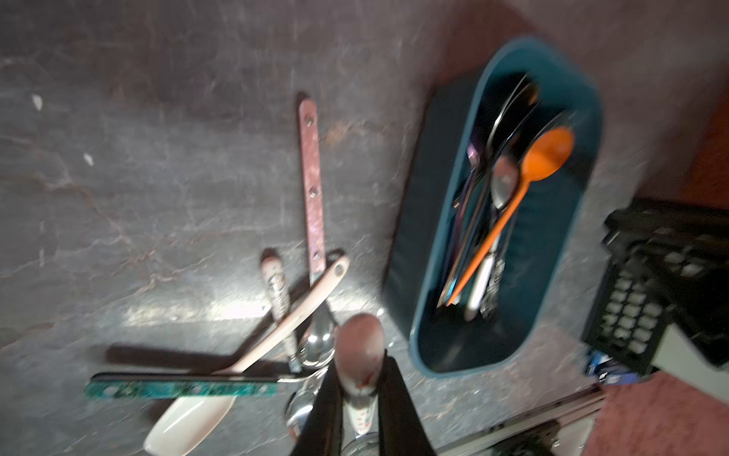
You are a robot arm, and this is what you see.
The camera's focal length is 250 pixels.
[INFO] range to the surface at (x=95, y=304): 0.156 metres
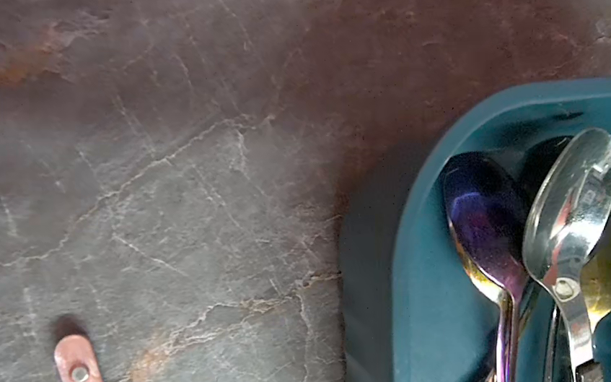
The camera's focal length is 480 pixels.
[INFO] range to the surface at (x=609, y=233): 0.220 metres
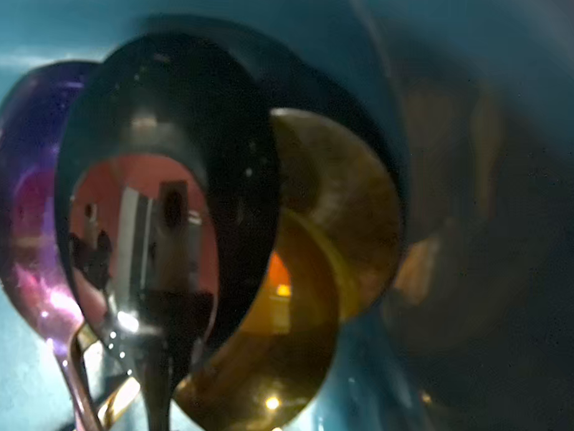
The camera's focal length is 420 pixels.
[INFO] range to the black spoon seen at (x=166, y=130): 0.073 metres
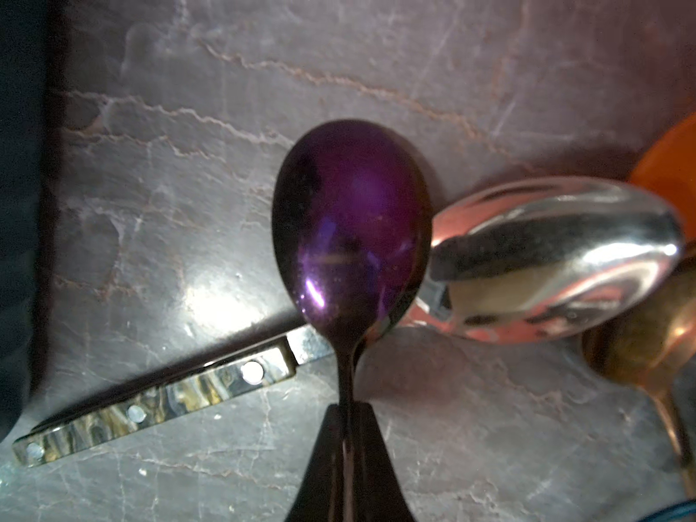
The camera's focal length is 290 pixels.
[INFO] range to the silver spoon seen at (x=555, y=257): 0.068 metres
